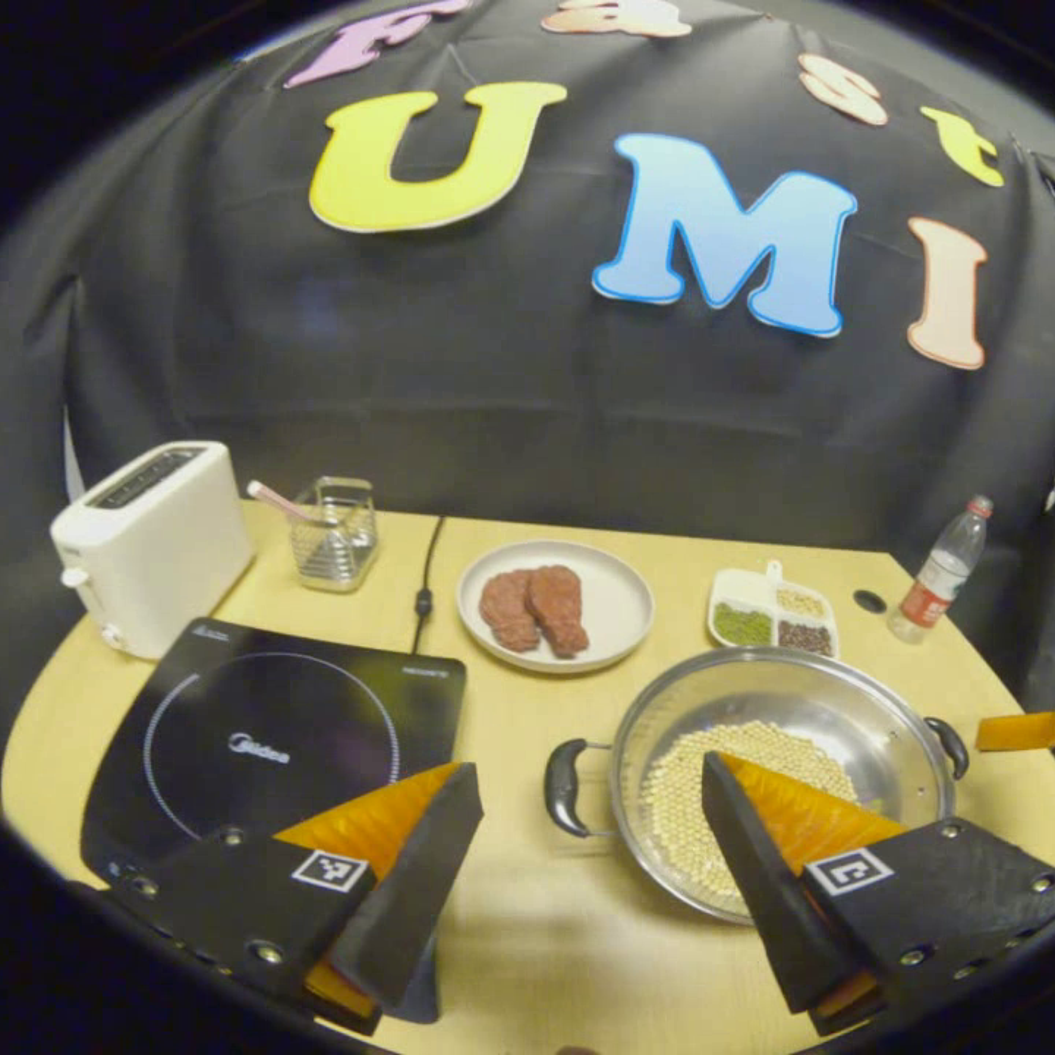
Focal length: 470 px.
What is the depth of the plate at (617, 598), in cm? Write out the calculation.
True span: about 22.2 cm
Opposite edges: (457, 606), (654, 606)
Span in pixels = 654 - 457 = 197 px
Depth = focal length * true span / span in pixels = 470 * 22.2 / 197 = 53.0 cm
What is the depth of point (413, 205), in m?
0.430
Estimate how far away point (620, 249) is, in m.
0.509
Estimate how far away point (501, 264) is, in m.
0.504
